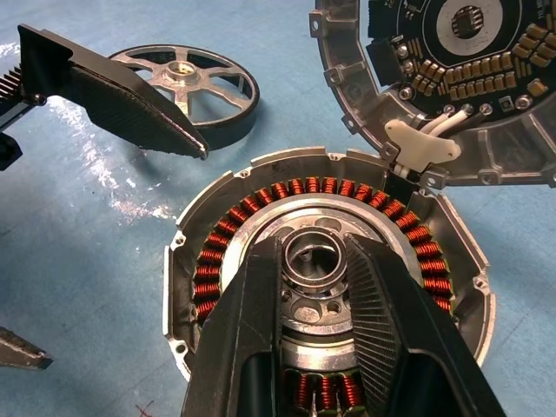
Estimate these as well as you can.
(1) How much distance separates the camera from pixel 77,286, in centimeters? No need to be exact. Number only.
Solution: 15
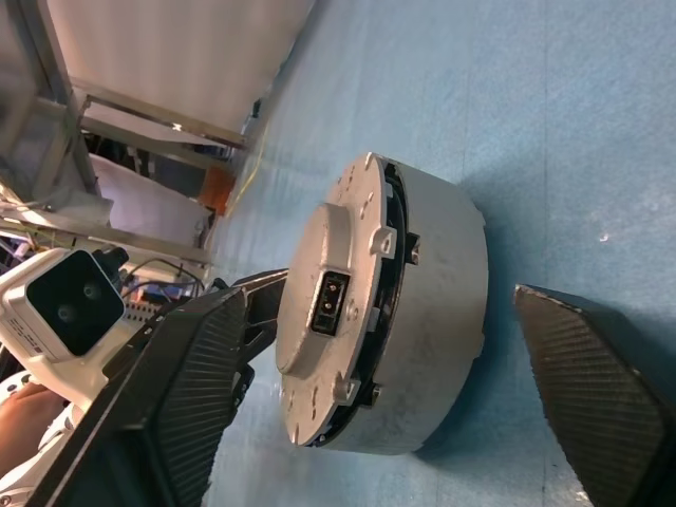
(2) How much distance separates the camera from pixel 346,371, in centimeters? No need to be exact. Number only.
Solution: 10
